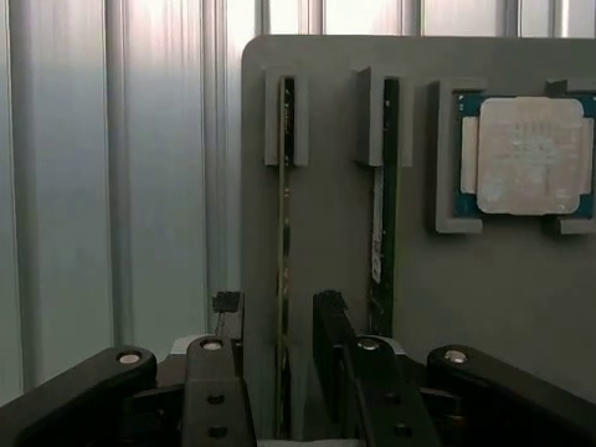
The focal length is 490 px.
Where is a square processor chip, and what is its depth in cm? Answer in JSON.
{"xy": [528, 155], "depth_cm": 17.8}
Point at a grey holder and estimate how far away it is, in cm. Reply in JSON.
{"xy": [503, 304], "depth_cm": 19.4}
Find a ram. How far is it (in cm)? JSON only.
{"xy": [286, 174], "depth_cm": 17.6}
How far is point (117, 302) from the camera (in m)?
0.205
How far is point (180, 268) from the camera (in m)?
0.203
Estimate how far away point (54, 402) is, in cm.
8.3
